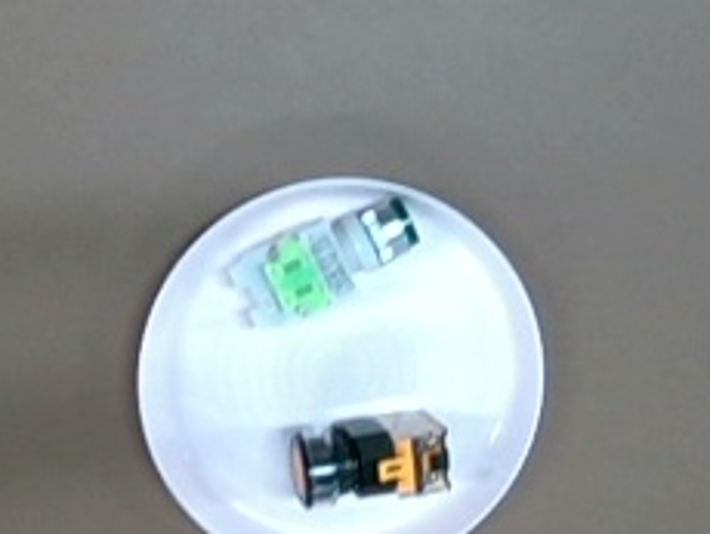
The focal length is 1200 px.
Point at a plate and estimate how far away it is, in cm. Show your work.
Position in the image: (433, 334)
Endpoints: (140, 379), (541, 379)
Apparent size = 541 - 140 = 401 px
Real size: about 18.5 cm
Distance = focal length * real size / apparent size = 1200 * 18.5 / 401 = 55.4 cm
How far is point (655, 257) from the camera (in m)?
0.560
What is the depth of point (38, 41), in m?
0.541
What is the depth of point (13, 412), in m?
0.557
